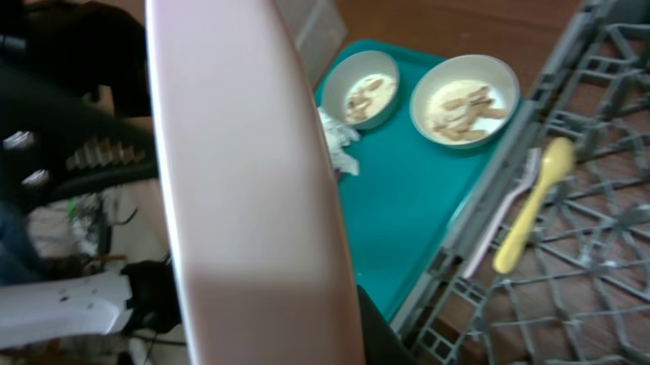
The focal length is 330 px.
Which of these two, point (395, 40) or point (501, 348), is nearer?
point (501, 348)

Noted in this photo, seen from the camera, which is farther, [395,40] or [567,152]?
[395,40]

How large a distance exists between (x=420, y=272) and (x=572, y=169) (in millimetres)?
196

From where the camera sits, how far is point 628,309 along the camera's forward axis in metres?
0.289

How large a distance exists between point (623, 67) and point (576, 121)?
0.239 ft

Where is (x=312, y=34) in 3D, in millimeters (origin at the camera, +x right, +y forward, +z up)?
(-15, 517, 230)

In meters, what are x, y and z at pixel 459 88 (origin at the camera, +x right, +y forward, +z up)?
(0.182, 0.435, 0.123)

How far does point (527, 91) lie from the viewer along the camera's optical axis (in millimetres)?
405

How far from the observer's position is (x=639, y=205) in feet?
1.006

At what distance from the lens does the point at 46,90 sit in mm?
129

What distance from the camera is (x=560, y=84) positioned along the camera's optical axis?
35.4 centimetres

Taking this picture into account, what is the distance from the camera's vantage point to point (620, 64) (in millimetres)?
346

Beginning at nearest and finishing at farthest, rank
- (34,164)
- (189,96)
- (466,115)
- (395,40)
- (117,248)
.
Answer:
(189,96), (34,164), (466,115), (395,40), (117,248)

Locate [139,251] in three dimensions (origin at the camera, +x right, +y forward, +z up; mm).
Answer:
(-1337, 2401, -522)

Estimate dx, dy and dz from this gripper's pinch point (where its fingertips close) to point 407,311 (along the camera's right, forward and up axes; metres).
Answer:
(0.081, 0.213, -0.088)

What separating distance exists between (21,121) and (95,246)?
308.9cm

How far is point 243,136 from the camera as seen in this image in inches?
2.17

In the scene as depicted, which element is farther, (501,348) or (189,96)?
(501,348)

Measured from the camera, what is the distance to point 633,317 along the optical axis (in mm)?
295

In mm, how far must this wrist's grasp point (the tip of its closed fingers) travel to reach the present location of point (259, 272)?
49

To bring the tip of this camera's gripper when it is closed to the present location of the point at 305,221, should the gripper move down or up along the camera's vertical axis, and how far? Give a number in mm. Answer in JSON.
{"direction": "up", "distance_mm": 28}

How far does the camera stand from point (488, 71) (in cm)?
40.6

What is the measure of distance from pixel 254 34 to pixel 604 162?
0.411 m

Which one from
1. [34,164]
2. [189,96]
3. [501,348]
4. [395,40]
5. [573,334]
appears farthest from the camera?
[395,40]

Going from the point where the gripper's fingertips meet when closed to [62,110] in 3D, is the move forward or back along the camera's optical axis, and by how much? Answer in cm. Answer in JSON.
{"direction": "forward", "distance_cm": 3.5}

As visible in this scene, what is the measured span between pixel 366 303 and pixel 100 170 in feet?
0.465

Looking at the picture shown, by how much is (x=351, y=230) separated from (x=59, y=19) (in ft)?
1.255
